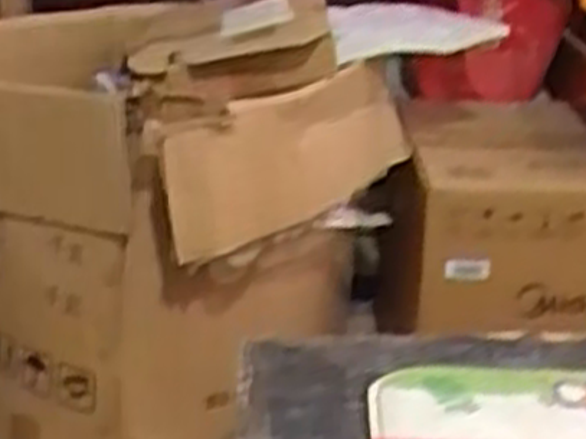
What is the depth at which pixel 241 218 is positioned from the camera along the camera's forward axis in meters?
1.107

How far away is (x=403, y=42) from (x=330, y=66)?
13.4 centimetres

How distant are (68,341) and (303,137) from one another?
1.051 ft

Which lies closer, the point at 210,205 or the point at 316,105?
the point at 210,205

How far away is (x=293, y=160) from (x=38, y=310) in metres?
0.309

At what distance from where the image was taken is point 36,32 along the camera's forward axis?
129.4 centimetres

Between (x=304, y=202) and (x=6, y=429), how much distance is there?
42.8 centimetres

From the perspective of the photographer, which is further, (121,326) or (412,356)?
(121,326)

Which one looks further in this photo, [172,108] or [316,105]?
[316,105]

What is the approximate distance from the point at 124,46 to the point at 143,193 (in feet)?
0.862

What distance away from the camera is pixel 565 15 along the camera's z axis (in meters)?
1.795

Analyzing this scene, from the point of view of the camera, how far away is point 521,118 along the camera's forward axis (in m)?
1.576

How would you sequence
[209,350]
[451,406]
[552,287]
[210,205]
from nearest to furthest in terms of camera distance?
[451,406]
[210,205]
[209,350]
[552,287]

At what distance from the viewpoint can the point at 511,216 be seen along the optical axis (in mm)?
1313

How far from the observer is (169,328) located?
1.179 meters

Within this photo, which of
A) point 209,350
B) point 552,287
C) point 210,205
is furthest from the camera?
point 552,287

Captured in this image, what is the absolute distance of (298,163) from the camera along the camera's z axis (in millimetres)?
1172

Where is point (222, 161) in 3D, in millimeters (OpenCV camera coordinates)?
(-67, -55, 1091)

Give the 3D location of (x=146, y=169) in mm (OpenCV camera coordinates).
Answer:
(-143, -49, 1116)

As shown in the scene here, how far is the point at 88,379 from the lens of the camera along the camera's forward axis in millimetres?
1176

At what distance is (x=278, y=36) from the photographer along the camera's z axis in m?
1.281

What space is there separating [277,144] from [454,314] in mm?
333

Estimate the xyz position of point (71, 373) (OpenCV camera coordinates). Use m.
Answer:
(-0.230, 0.160, 1.189)
